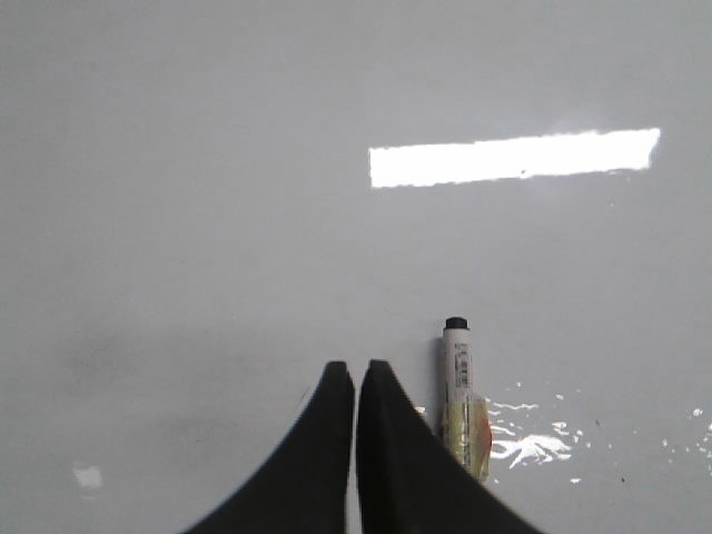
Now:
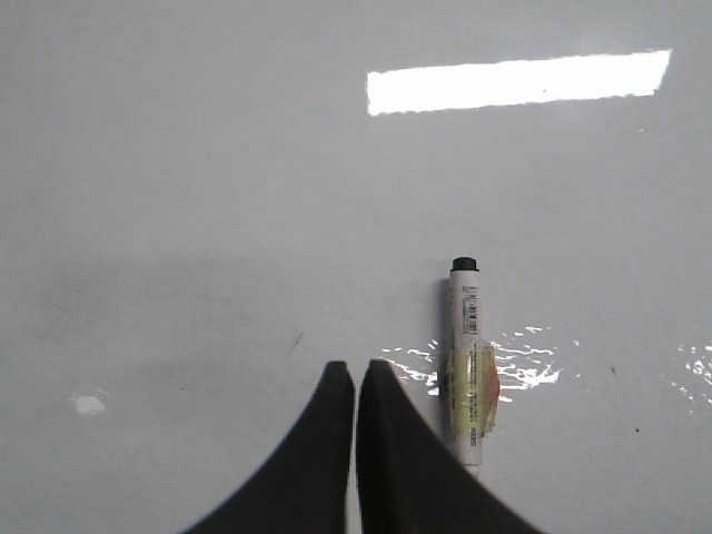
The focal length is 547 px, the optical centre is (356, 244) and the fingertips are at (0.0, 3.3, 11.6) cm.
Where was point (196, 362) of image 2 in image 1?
[209, 415]
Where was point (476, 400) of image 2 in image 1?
[469, 450]
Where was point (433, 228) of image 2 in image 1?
[428, 292]
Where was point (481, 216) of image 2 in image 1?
[472, 281]
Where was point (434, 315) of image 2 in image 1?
[429, 371]
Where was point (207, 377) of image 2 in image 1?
[219, 430]
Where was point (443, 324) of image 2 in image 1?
[438, 379]
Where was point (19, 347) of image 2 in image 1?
[46, 403]
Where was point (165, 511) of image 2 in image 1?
out of view
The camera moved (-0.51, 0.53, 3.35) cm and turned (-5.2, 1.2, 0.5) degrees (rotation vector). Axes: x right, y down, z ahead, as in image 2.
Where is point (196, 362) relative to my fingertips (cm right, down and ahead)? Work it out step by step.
In image 1: (209, 415)
Lens distortion: small
With the camera's turn undone = (209, 415) rotated by (5.2, -1.2, -0.5) degrees = (202, 364)
Disparity in x = 202 - 196 = 6 px, too small to triangulate
Depth by eye ≈ 30.9 cm
Right of the camera = (x - centre x) · depth / focal length = (196 - 356) · 30.9 / 547 = -9.0 cm
Down from the camera = (y - centre y) · depth / focal length = (362 - 244) · 30.9 / 547 = 6.7 cm
From the fingertips = (right, down, depth) - fingertips = (-9.0, 6.7, 30.9) - (0.0, 3.3, 11.6) = (-9.0, 3.4, 19.3) cm
Between the fingers? no
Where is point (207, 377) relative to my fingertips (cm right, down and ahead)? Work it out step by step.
In image 1: (219, 430)
Lens distortion: small
With the camera's turn undone = (219, 430) rotated by (5.2, -1.2, -0.5) degrees = (212, 378)
Disparity in x = 212 - 207 = 5 px, too small to triangulate
Depth by eye ≈ 30.8 cm
Right of the camera = (x - centre x) · depth / focal length = (207 - 356) · 30.8 / 547 = -8.4 cm
Down from the camera = (y - centre y) · depth / focal length = (377 - 244) · 30.8 / 547 = 7.5 cm
From the fingertips = (right, down, depth) - fingertips = (-8.4, 7.5, 30.8) - (0.0, 3.3, 11.6) = (-8.4, 4.2, 19.2) cm
Between the fingers? no
